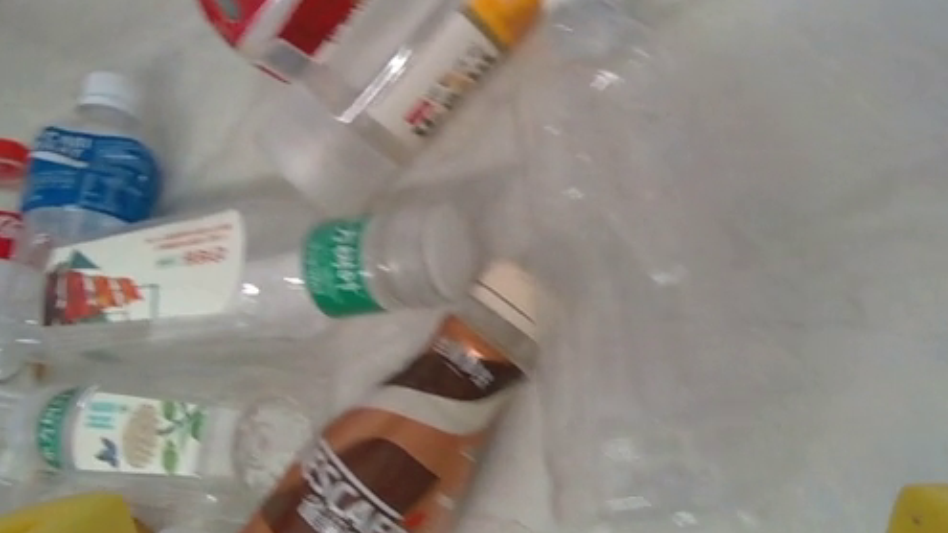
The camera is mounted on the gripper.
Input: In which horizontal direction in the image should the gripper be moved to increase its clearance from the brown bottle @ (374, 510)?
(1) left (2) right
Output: (2) right
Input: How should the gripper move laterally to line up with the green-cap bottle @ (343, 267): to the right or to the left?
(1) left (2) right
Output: (1) left
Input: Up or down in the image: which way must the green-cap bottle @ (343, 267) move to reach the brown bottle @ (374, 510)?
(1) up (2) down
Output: (2) down
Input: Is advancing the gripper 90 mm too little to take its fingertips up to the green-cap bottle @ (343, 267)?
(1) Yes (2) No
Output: (1) Yes
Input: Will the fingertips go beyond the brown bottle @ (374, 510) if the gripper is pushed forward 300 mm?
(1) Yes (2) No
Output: (1) Yes
